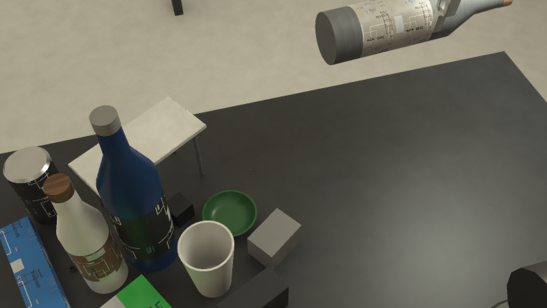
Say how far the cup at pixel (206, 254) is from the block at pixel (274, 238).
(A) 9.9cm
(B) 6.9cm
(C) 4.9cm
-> (A)
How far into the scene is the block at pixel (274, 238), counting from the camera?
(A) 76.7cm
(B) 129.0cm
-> (A)
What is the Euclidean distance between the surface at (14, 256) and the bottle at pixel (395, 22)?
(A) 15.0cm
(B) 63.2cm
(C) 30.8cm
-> (B)
